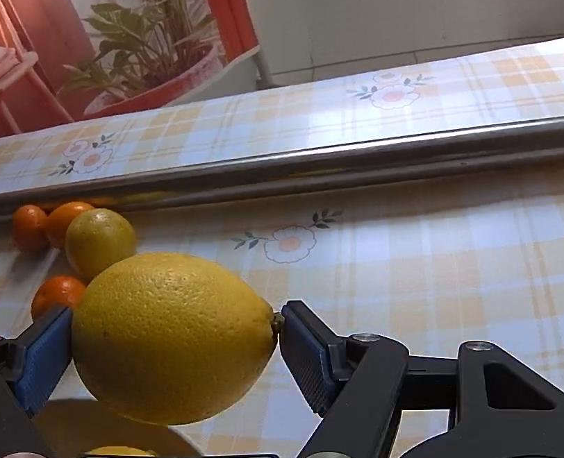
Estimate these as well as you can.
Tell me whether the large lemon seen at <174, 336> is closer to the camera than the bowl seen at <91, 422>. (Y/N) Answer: Y
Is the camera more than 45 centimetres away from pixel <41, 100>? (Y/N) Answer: Y
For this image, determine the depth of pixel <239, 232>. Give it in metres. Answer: 0.330 metres, roughly.
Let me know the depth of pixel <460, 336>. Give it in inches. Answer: 9.4 inches.
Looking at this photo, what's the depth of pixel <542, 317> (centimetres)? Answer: I'd say 23.3 centimetres.
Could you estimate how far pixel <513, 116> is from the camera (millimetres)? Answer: Around 343 millimetres.
